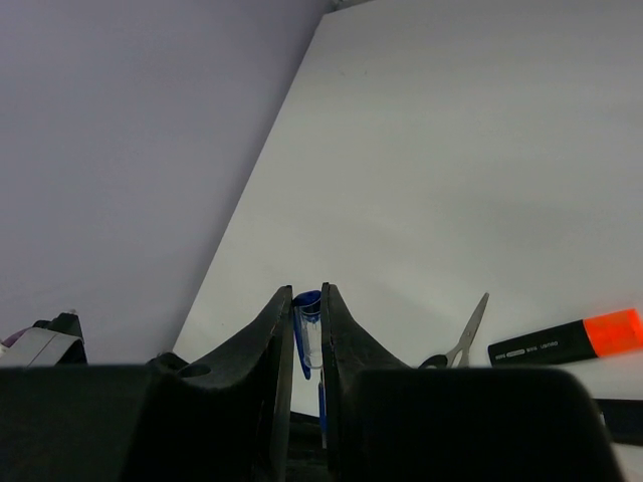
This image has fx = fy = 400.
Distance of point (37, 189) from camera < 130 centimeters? Yes.
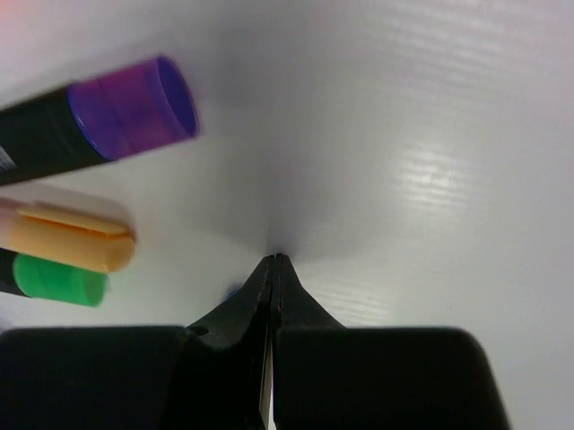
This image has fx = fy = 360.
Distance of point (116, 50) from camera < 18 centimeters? Yes.
